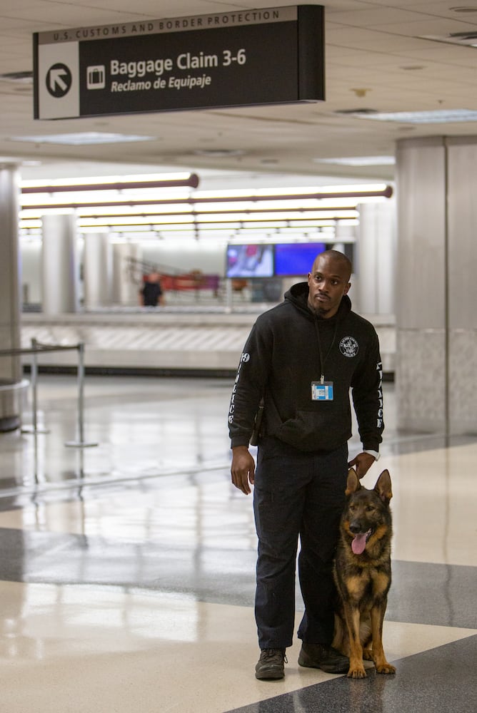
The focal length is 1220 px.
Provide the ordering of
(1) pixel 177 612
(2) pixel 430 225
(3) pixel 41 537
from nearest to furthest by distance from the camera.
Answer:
(1) pixel 177 612 < (3) pixel 41 537 < (2) pixel 430 225

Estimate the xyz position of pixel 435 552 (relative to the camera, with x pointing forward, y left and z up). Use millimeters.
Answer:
(8039, -1303, -1299)

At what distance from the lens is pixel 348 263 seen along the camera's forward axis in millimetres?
5340

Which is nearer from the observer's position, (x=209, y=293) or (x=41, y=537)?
(x=41, y=537)

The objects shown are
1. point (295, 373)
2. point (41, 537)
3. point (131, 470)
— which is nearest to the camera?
point (295, 373)

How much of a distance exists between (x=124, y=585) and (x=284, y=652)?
6.42ft

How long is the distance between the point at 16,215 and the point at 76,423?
298 cm

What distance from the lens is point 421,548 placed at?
322 inches

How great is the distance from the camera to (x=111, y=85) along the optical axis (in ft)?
27.6

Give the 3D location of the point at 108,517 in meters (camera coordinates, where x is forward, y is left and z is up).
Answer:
(9.46, 1.01, -1.25)

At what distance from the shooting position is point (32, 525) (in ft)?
29.9

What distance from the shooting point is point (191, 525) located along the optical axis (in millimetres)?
9047

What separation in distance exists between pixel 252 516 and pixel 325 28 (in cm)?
371

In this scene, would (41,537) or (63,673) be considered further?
(41,537)

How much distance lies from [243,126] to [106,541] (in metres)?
6.35

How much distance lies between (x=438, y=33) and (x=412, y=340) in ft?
22.3

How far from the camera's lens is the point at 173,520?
9.29 m

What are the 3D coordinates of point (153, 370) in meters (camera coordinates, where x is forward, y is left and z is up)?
(25.59, 1.79, -0.29)

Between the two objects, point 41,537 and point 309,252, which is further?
point 309,252

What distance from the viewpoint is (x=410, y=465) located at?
39.6 feet

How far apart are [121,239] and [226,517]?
110 ft

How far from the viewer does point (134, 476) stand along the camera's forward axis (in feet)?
38.1

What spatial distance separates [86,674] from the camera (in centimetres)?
540
